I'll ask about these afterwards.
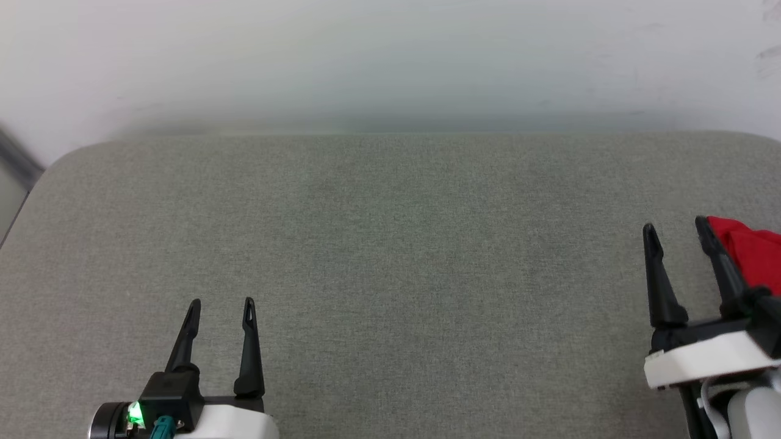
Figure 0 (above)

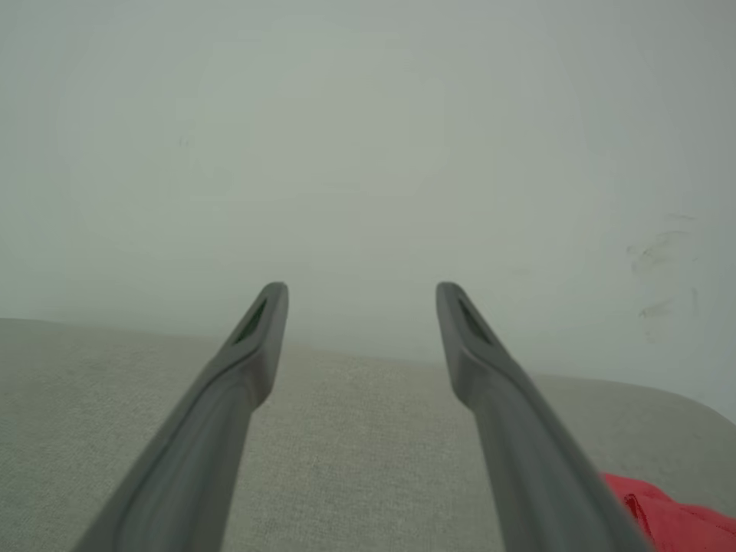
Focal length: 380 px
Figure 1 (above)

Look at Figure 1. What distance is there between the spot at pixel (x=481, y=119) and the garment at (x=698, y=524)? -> 47.4 centimeters
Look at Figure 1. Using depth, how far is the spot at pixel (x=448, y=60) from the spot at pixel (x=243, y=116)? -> 31.1 centimeters
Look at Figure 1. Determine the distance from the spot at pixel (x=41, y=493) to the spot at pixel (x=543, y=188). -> 62.5 centimeters
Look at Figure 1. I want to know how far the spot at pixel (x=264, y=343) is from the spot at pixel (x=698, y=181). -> 64.0 centimeters
